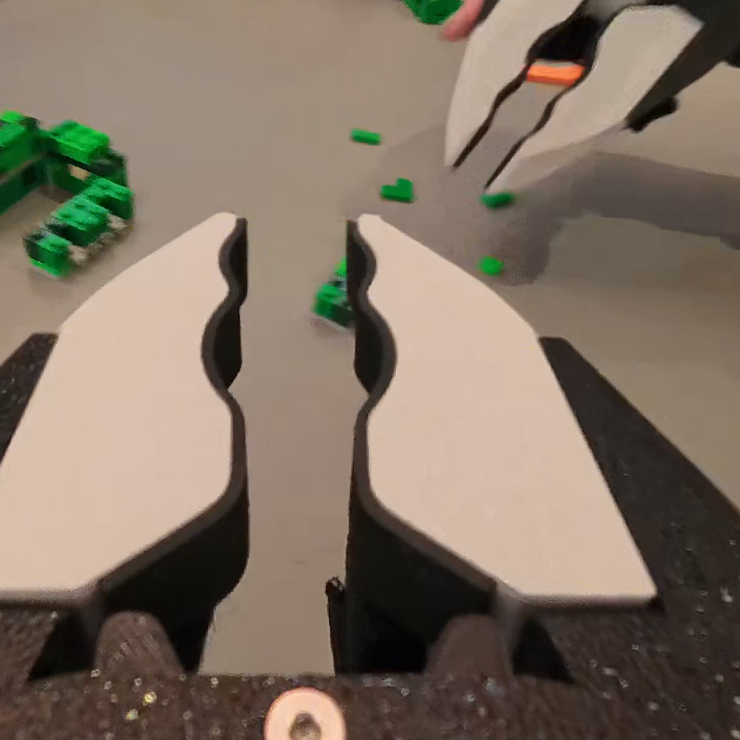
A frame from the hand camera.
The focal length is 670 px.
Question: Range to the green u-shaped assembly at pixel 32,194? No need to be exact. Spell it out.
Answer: Eleven inches

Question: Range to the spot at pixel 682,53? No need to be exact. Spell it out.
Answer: Ten inches

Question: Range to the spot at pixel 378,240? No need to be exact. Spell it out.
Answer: Five inches

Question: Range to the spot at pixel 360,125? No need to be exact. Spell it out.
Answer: Fourteen inches

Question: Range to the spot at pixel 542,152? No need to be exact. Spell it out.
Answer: Ten inches

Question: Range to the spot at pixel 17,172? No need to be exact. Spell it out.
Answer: Ten inches

